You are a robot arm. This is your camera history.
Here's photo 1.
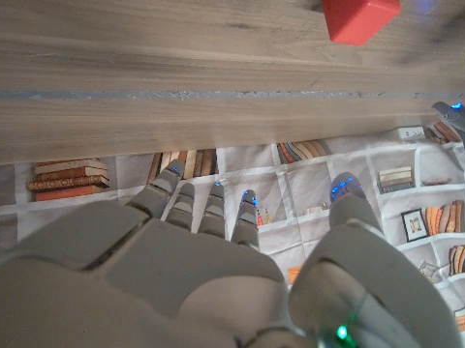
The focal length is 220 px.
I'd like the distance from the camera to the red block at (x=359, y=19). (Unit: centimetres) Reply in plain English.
From the viewpoint of this photo, the red block at (x=359, y=19) is 17.6 cm away.
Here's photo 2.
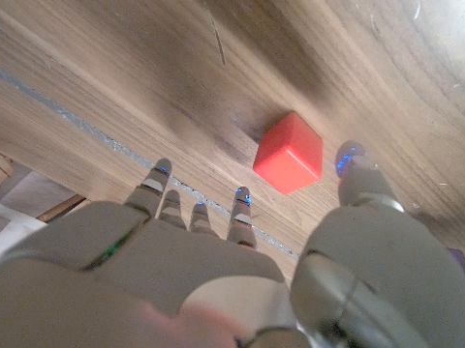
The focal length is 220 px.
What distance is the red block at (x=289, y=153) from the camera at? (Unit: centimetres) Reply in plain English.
The camera depth at the red block at (x=289, y=153) is 15.3 cm.
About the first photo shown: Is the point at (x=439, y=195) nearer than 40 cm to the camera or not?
no
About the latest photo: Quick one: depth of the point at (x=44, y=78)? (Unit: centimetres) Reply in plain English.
The image puts the point at (x=44, y=78) at a depth of 23.8 cm.
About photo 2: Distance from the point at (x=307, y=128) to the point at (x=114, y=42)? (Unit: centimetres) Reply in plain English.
The segment joining the point at (x=114, y=42) and the point at (x=307, y=128) has a length of 17.0 cm.
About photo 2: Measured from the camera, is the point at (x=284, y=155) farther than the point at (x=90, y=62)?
no
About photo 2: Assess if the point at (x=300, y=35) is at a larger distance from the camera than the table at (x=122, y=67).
no
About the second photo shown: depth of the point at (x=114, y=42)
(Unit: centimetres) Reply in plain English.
The camera depth at the point at (x=114, y=42) is 18.3 cm.
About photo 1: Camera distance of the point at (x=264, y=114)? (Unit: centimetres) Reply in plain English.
The camera sees the point at (x=264, y=114) at a depth of 43.3 cm.
